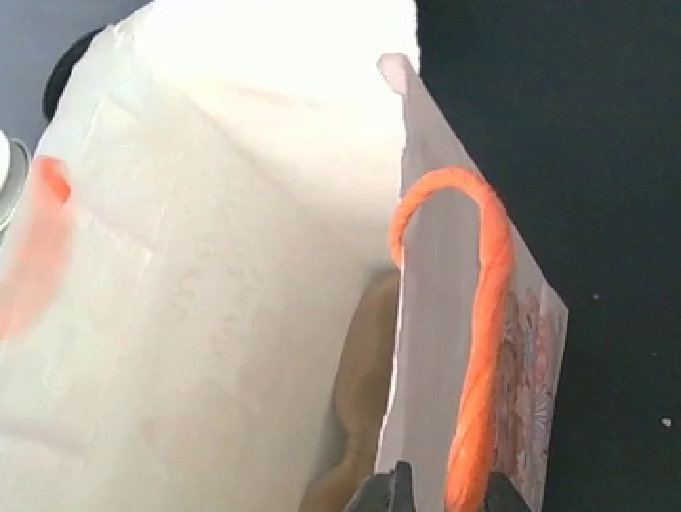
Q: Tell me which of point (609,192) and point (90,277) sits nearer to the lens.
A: Point (90,277).
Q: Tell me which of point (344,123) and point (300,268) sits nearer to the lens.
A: Point (344,123).
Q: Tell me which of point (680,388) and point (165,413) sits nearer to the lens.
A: Point (165,413).
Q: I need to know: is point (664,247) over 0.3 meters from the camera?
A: Yep.
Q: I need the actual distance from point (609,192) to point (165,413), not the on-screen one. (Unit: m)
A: 0.287 meters.
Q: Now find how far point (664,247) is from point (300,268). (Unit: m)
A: 0.209 meters.
